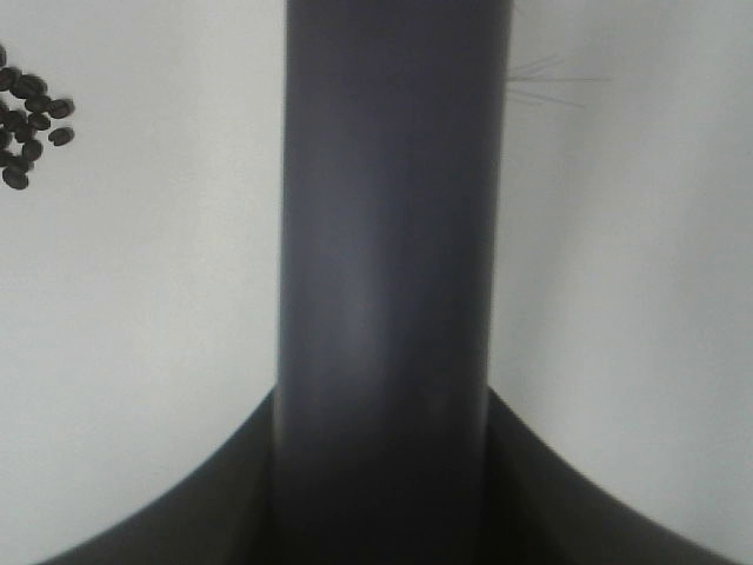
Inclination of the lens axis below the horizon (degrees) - 74°
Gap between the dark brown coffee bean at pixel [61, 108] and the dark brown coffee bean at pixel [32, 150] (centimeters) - 1.3 cm
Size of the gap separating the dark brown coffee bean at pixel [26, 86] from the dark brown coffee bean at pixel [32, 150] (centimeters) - 1.8 cm
